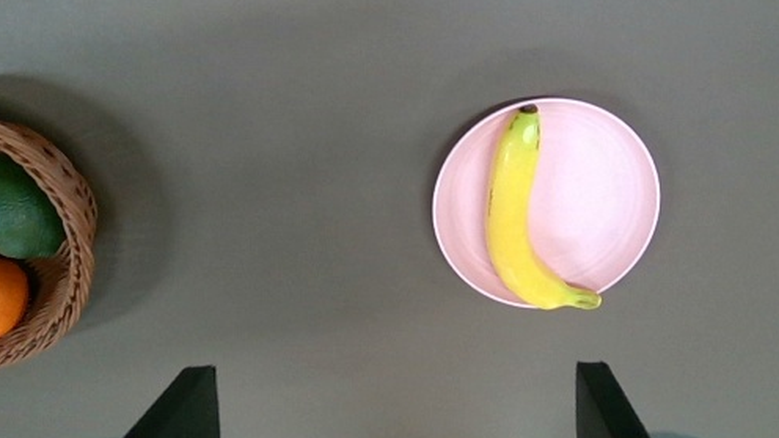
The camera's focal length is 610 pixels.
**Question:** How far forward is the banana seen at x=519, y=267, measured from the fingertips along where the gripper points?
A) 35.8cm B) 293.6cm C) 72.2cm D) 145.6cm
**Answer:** A

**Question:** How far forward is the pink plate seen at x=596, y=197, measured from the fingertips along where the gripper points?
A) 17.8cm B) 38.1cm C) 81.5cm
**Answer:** B

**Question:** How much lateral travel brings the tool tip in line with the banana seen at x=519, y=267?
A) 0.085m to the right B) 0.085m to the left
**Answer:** A

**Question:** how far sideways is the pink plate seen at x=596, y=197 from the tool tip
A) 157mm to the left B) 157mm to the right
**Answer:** B

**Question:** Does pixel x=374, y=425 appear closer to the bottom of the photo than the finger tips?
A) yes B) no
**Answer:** A

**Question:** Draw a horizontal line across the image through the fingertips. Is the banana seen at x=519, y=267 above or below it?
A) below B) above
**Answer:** B

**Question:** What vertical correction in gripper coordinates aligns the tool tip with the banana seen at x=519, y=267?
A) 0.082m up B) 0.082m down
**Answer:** B

